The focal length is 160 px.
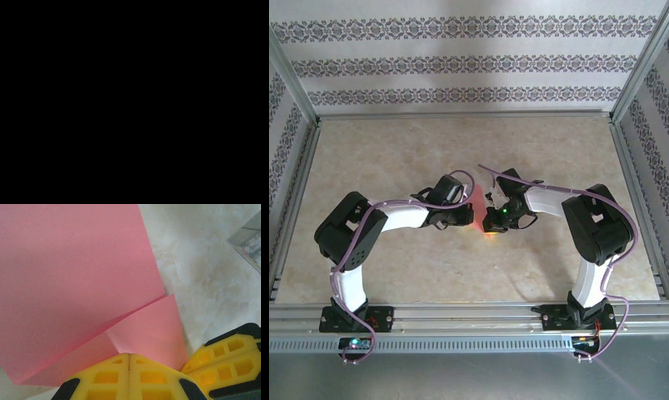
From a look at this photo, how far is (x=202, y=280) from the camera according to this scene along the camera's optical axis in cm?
14.1

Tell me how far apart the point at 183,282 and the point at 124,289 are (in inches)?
2.20

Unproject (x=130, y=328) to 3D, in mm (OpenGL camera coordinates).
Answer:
(2, -16, -102)

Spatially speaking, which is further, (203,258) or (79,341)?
(203,258)

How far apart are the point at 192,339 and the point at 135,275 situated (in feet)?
0.25

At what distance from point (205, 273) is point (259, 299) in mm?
111

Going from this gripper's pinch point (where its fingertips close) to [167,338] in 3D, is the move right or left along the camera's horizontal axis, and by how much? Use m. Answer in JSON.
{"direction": "right", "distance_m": 0.029}

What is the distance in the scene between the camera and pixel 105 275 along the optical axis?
3.74 inches

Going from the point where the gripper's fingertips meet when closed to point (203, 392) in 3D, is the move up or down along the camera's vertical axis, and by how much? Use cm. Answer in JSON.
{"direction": "down", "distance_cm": 2.0}

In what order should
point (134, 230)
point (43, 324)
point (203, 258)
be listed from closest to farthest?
1. point (43, 324)
2. point (134, 230)
3. point (203, 258)

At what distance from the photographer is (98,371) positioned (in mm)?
71

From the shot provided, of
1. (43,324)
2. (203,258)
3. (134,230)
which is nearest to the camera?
(43,324)

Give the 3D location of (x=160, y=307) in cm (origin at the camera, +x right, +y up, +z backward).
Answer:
(2.4, -0.3, -11.6)

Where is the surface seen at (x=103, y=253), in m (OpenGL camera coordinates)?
(-0.015, 0.030, -0.095)

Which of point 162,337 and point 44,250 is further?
point 162,337

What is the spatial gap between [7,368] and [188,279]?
0.13m

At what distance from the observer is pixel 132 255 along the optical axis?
0.10 metres

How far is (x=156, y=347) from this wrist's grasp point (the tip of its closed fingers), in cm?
2.8

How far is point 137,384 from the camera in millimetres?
61

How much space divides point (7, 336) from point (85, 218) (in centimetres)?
7.2

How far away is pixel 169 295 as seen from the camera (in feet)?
0.40

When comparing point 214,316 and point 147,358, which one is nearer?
point 147,358

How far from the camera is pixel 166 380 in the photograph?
0.07 meters

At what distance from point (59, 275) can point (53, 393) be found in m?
0.06

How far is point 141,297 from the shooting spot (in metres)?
0.11

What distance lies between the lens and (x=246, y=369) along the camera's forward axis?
0.09m

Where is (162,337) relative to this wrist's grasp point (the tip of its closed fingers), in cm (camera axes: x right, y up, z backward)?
(2.4, 1.0, -2.3)
